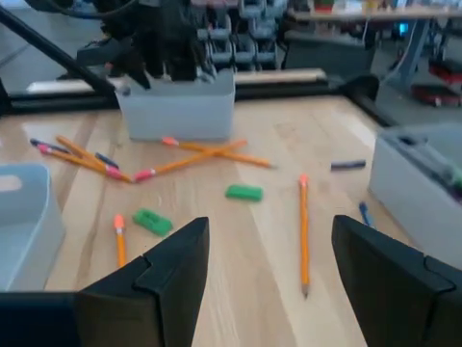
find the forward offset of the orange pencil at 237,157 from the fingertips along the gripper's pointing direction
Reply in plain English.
The approach-axis offset between the TCP and the orange pencil at 237,157 is 372 mm.
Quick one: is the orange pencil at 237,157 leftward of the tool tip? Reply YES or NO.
YES
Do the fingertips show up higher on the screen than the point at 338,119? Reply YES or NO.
NO.
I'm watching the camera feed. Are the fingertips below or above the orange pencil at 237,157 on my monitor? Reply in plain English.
The fingertips appear below the orange pencil at 237,157 in the camera image.
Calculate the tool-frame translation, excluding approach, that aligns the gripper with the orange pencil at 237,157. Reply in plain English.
The alignment correction needed for the orange pencil at 237,157 in the gripper's frame is 17 mm to the left and 91 mm down.
